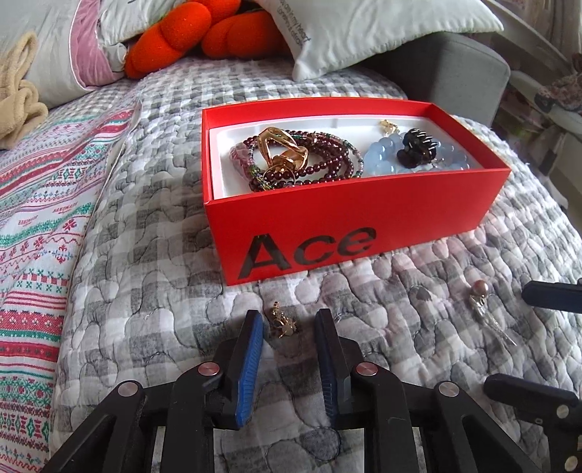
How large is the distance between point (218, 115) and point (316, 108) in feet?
0.215

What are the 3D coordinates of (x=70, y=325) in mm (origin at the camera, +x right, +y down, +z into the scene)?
(-139, 51, 120)

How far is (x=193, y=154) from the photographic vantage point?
0.686ft

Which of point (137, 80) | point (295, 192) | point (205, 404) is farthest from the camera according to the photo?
point (137, 80)

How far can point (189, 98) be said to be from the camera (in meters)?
0.334

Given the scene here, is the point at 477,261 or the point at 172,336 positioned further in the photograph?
the point at 477,261

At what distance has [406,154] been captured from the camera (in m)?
0.151

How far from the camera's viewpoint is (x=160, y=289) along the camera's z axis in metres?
0.132

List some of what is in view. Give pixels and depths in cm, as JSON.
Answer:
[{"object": "red cardboard box", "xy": [364, 218], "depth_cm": 12.3}, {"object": "grey checked quilt", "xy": [153, 255], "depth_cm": 14.6}, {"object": "small gold earring", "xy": [283, 322], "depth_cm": 12.3}]

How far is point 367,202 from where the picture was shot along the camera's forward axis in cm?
11.6

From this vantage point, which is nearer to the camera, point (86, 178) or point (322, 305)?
point (322, 305)

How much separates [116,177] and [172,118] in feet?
0.359

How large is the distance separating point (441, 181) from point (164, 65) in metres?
0.685

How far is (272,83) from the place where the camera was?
36.4cm

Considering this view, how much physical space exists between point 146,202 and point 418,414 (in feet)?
0.657

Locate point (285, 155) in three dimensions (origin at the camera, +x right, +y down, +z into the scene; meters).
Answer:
(-0.004, -0.047, 0.138)

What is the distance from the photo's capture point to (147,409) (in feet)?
0.197

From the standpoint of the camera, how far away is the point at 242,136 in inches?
6.11
